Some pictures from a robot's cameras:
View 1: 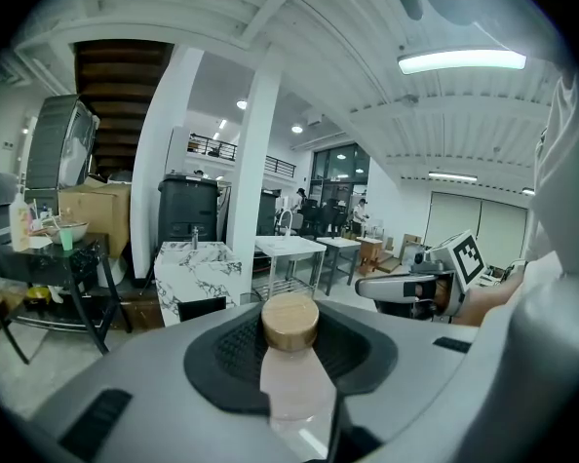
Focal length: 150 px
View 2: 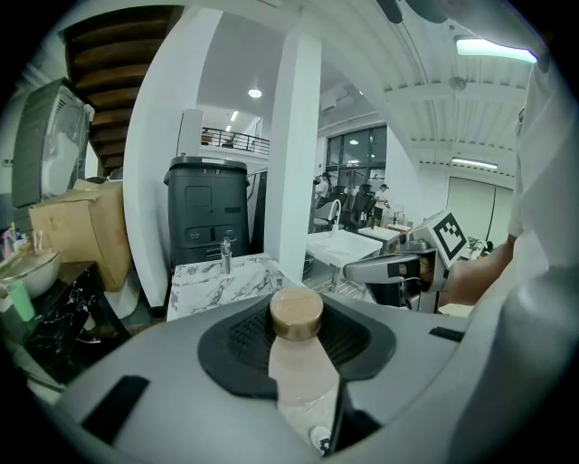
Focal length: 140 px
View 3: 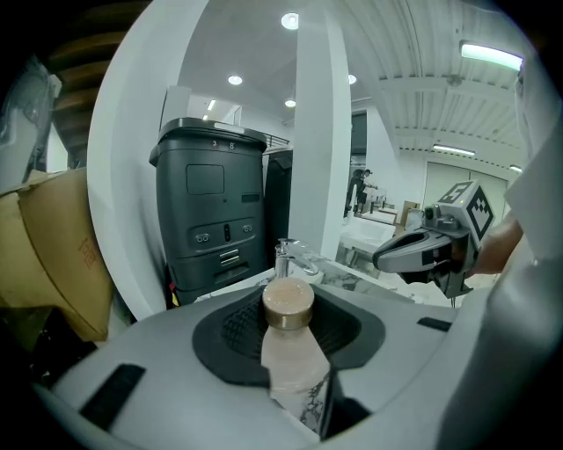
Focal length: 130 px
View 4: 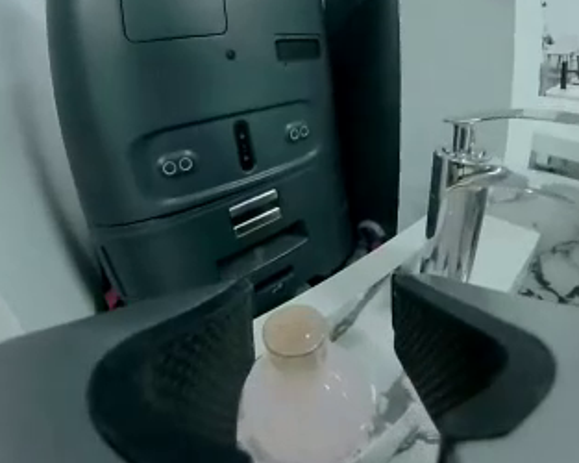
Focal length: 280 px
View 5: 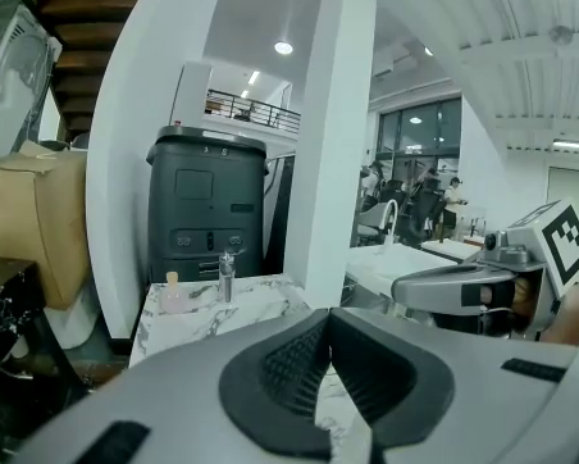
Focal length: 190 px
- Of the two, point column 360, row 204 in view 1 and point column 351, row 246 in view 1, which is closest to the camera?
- Point column 351, row 246 in view 1 is nearer.
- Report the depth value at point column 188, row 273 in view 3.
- About 0.53 metres from the camera.
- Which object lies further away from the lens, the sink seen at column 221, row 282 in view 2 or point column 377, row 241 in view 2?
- Point column 377, row 241 in view 2 is farther.
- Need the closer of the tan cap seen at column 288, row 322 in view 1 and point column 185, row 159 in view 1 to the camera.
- The tan cap seen at column 288, row 322 in view 1 sits closer.
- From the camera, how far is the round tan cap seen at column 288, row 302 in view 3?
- The camera is 0.08 metres from the round tan cap seen at column 288, row 302 in view 3.
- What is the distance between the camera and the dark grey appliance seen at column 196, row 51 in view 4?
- Close to 0.36 metres.
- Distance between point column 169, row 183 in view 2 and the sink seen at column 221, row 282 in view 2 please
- I'd say 0.70 metres.
